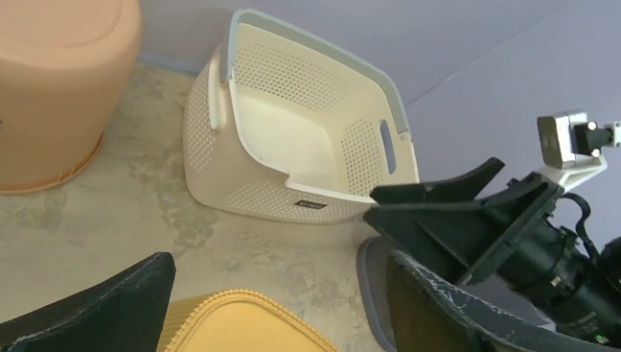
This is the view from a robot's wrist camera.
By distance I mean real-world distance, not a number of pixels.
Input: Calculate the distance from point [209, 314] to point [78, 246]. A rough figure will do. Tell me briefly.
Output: Around 33 centimetres, point to point.
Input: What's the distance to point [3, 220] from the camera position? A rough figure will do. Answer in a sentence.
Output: Point [3, 220] sits about 48 centimetres away.
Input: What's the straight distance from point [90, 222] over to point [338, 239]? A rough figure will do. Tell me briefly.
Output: Estimated: 46 centimetres.
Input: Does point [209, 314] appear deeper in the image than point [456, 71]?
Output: No.
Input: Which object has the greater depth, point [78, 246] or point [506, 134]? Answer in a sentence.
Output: Point [506, 134] is further.
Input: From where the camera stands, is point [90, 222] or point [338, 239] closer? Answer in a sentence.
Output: Point [90, 222] is closer.
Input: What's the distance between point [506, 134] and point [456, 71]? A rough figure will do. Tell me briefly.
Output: About 19 centimetres apart.
